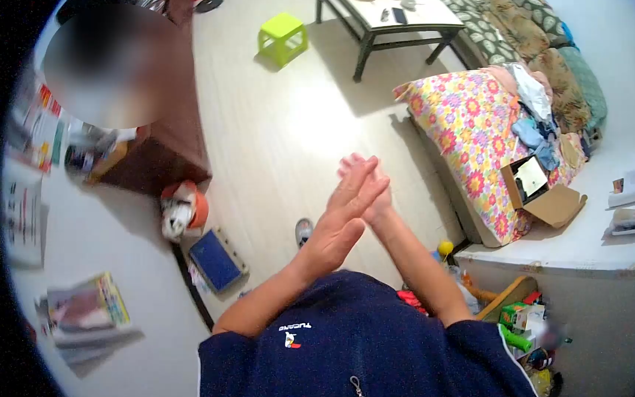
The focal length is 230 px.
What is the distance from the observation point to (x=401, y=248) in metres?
0.356

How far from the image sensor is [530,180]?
92.9 centimetres

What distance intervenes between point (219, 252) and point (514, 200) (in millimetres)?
1794

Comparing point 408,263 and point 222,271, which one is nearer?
point 408,263

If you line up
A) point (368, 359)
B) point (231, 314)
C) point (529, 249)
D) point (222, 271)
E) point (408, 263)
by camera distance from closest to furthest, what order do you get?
point (368, 359)
point (231, 314)
point (408, 263)
point (529, 249)
point (222, 271)

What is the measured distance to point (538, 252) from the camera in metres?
0.621

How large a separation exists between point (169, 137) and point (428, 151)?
178.0 cm

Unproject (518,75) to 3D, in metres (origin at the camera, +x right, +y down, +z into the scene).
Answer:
(1.605, -1.041, 1.094)

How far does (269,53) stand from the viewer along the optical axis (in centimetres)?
141.9

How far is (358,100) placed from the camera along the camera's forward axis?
1.521 m

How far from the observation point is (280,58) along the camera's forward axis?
144.3 centimetres

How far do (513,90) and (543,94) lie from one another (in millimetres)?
512

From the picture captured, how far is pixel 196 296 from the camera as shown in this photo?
4.333 ft

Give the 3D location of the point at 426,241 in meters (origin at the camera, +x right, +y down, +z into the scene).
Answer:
(0.748, 0.300, 1.420)

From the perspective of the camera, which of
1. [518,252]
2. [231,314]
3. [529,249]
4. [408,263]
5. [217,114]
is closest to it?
[231,314]

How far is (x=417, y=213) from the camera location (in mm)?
1435

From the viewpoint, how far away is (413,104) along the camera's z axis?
3.995 feet

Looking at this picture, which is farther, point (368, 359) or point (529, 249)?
point (529, 249)

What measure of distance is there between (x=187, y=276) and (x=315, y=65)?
5.885 feet

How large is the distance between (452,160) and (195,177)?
1484 millimetres

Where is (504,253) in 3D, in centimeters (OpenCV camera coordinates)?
(97.3, 30.3, 87.1)

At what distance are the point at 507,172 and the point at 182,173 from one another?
190.2 cm

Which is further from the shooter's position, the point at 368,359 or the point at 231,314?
the point at 231,314
